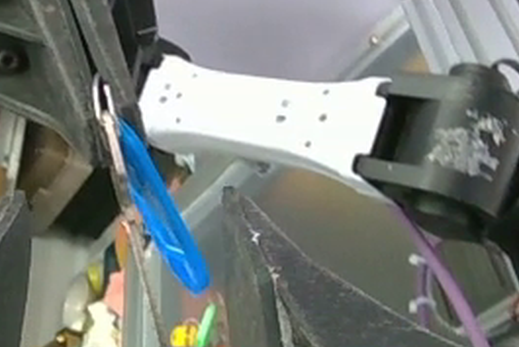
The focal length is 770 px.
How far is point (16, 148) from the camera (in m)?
2.71
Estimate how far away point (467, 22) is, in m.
0.63
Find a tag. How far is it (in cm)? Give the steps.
Pixel: (163, 210)
Endpoints: (119, 137), (199, 292)
Size in the image = √((199 − 119)² + (292 − 137)²) = 174 px
Real size ≈ 4.2 cm
Distance from the camera = focal length × real size ÷ size in the image = 770 × 4.2 ÷ 174 = 18.6 cm
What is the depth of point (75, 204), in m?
2.95
